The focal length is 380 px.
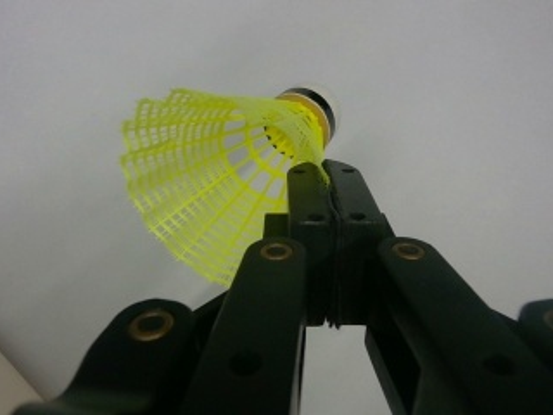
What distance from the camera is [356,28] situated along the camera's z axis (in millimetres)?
225

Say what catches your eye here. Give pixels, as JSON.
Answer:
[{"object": "yellow shuttlecock", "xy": [213, 184]}]

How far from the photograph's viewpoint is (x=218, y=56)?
21.8 centimetres

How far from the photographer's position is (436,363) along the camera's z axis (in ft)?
0.177

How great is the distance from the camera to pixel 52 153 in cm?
20.5

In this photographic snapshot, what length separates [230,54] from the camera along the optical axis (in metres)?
0.218

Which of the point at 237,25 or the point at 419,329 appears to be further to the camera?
the point at 237,25

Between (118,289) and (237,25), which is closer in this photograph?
(118,289)

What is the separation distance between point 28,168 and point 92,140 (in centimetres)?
3.5

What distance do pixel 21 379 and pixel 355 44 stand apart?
0.810ft

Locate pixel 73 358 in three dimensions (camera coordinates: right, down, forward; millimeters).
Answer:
(-101, 75, 190)

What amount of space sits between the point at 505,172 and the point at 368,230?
177 millimetres

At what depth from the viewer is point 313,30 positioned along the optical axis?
0.732 ft

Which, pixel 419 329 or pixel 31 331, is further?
pixel 31 331

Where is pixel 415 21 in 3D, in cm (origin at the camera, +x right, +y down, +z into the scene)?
(8.7, -11.6, 22.8)

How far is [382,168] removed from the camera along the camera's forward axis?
0.699 feet

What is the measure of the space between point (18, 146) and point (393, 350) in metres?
0.215

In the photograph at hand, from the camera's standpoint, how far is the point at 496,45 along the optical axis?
9.01 inches
